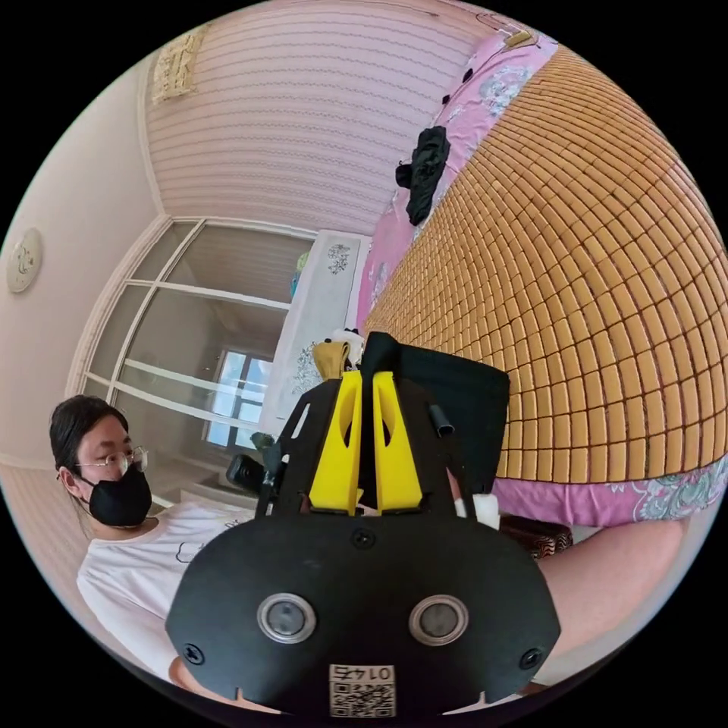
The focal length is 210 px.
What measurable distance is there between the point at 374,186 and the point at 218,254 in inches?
59.94

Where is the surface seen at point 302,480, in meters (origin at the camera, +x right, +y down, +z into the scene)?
(-0.021, 0.036, 0.062)

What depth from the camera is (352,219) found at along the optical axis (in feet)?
5.351

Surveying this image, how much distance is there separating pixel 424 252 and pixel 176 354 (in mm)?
1846

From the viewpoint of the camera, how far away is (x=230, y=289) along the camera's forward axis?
1.499m

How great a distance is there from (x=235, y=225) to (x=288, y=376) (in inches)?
68.45

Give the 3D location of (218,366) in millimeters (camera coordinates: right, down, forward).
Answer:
(-1079, -35, 1341)

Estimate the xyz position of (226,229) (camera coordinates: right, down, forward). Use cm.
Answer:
(-144.0, -147.2, 163.2)

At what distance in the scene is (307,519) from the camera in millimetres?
48

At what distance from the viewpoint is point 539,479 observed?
0.182m

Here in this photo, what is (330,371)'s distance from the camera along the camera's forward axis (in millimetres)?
991

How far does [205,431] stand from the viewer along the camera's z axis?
1267 millimetres

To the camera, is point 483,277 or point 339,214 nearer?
point 483,277

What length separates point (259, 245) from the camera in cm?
166.7

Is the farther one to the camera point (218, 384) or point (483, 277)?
point (218, 384)

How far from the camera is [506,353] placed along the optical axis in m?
0.288

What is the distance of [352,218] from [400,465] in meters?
2.101

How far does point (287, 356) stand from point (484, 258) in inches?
49.11

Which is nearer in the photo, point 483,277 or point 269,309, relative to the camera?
point 483,277

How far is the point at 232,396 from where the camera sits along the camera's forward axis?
1.306 metres

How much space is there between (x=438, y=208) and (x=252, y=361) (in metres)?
1.428
